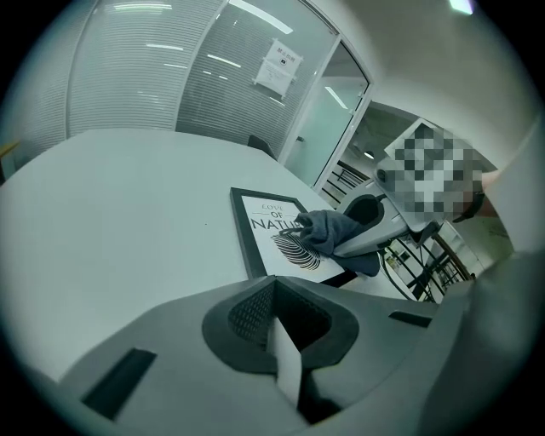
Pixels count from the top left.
(1) Assess if the cloth is at a larger distance from the camera than the surface at (379, 126). Answer in JSON.
Solution: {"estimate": false}
(2) What distance separates the surface at (311, 172) from the camera? Measure in meters. Answer in JSON.
Solution: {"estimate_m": 2.29}
(3) does the surface at (287, 106) exceed 1.7 meters in distance from the camera
Answer in JSON.
Solution: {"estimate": false}
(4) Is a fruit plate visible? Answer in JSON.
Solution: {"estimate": false}
